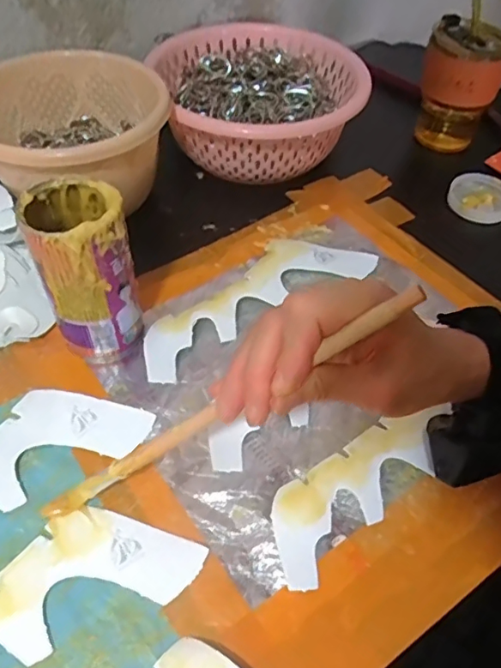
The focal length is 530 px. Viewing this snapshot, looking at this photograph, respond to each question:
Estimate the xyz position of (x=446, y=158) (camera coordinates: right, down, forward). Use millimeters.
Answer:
(211, -188, 579)

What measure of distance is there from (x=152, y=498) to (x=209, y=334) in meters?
0.142

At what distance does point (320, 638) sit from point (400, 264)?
317 millimetres

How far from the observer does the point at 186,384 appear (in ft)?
1.312

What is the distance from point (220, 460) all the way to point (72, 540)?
10.5 centimetres

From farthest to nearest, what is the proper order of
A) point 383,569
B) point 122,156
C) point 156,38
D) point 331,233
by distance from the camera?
point 156,38 → point 331,233 → point 122,156 → point 383,569

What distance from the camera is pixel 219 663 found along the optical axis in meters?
0.272

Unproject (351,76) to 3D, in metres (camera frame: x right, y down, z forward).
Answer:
(0.102, -0.258, 0.553)

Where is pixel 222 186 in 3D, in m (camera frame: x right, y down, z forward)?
(-0.029, -0.154, 0.573)

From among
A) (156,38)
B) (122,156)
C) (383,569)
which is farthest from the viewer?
(156,38)

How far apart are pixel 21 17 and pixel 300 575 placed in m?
0.536

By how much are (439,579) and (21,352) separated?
0.340m

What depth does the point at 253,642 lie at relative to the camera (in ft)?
0.950

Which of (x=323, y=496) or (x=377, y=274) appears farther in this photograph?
(x=377, y=274)

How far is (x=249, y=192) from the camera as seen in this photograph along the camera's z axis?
0.582m

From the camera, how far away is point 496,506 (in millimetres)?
344

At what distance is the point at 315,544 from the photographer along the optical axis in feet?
1.044

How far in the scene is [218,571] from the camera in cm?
31.1

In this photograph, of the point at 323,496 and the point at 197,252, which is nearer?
the point at 323,496

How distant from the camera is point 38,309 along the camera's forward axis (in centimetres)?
43.7

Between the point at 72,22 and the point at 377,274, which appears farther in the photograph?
the point at 72,22

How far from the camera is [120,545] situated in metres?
0.320

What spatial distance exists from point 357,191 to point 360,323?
342 millimetres
